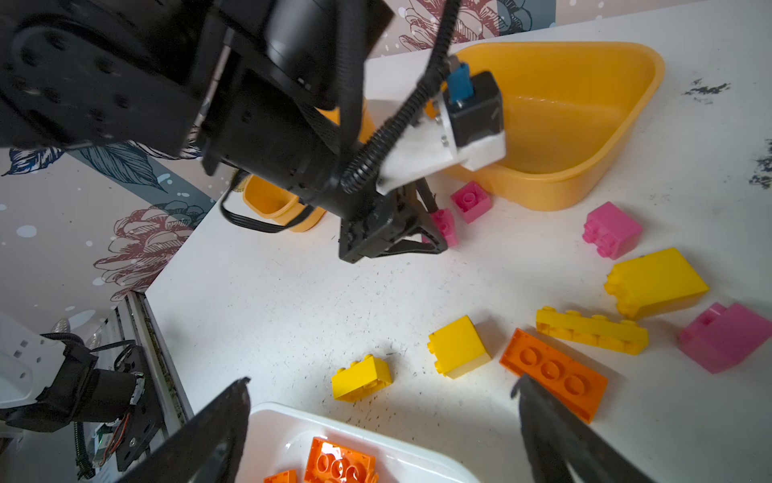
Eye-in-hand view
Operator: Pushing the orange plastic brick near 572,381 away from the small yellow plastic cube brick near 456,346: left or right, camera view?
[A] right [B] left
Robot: [A]
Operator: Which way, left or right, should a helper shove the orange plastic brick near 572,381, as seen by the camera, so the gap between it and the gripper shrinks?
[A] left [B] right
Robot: [A]
